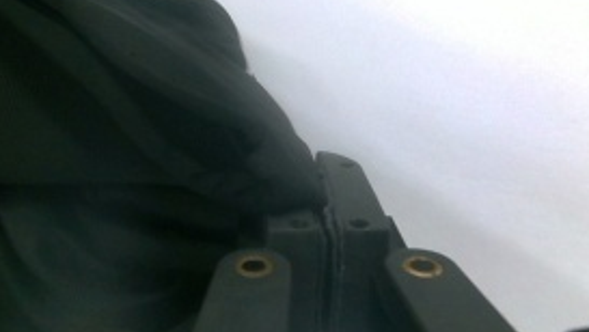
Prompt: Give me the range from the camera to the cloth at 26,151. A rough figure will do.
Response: The depth is 0.15m.

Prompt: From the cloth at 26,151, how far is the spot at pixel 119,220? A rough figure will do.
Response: 0.04m or so.

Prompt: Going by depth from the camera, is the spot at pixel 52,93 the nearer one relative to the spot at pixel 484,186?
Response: Yes

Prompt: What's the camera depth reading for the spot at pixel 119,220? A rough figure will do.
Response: Depth: 0.15m.

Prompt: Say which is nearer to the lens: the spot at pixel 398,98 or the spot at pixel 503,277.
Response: The spot at pixel 503,277 sits closer.

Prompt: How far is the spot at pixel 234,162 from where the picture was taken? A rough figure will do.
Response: That's 0.11m.

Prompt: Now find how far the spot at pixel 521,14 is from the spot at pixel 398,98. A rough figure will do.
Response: Around 0.10m.

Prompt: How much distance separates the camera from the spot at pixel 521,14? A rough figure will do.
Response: Looks like 0.27m.

